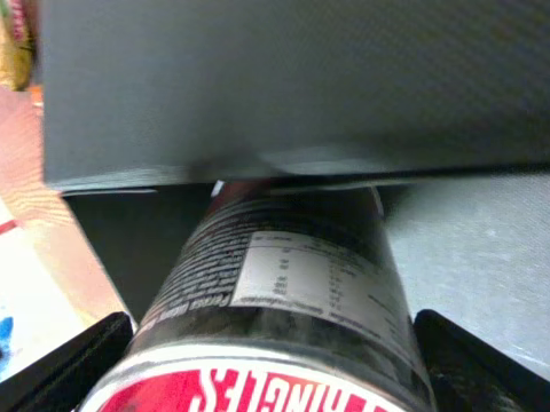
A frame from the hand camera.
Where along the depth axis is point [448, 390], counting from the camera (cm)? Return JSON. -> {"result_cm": 8}
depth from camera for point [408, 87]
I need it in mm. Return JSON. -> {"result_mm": 53}
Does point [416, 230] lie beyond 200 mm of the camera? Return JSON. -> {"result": false}
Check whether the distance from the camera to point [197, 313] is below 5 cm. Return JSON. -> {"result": false}
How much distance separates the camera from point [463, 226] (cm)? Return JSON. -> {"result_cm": 13}
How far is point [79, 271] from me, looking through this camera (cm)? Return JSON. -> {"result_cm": 55}
